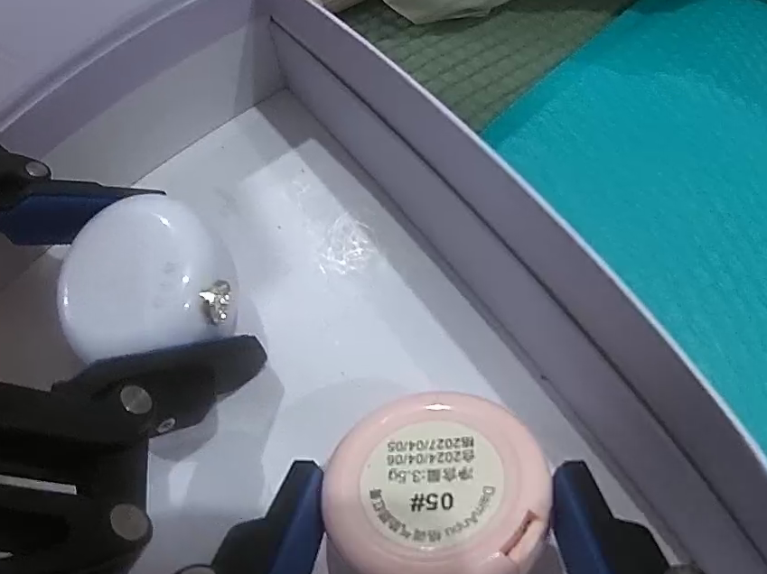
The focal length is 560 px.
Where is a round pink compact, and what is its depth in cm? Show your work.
Pixel: (439, 492)
Opposite edges: (358, 571), (528, 430)
Size in the image = √((528 − 358)² + (571 − 430)²) = 221 px
True size ≈ 4.2 cm
Distance from the camera = focal length × true size / size in the image = 560 × 4.2 / 221 = 10.6 cm
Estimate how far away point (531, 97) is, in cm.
19.0
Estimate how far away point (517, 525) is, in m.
0.095
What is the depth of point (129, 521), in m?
0.082
